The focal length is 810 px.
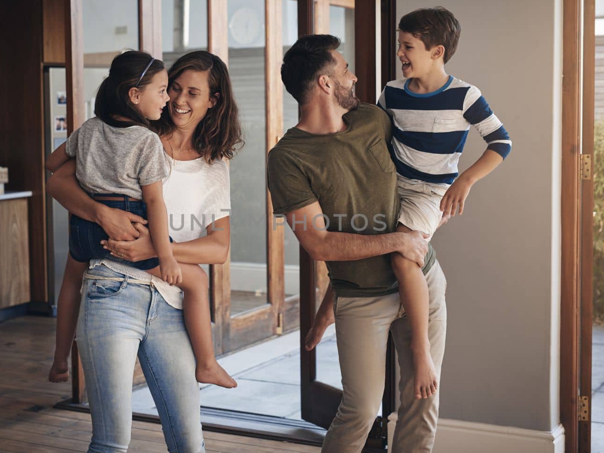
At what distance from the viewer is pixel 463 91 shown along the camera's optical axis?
231 centimetres

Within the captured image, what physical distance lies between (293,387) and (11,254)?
8.75 feet

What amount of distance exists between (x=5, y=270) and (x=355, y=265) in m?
4.36

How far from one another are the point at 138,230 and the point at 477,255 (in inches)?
58.1

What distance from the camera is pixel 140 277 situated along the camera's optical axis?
2090 mm

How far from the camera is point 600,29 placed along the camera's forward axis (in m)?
3.02

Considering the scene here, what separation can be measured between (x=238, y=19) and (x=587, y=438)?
3.12 meters

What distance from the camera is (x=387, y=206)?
7.27ft

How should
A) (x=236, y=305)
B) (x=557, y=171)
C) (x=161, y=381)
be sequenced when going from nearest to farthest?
(x=161, y=381), (x=557, y=171), (x=236, y=305)

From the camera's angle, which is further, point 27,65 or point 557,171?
point 27,65

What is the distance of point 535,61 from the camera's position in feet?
9.62

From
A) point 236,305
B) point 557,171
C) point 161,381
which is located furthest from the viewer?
point 236,305

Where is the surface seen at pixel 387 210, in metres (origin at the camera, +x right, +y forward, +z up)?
(0.23, 2.22, 0.04)

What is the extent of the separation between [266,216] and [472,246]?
233 cm

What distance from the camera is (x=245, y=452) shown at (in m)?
3.44

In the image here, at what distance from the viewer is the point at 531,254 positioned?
3012 mm

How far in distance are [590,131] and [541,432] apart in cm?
114

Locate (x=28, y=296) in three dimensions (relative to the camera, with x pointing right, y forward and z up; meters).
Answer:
(-2.09, 6.14, -0.54)

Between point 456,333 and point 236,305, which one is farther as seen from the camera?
point 236,305

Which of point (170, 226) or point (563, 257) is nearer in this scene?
point (170, 226)

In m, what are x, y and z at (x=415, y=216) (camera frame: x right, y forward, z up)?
(0.32, 2.32, 0.03)

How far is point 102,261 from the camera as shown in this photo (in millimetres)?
2095

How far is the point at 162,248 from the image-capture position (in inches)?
81.9
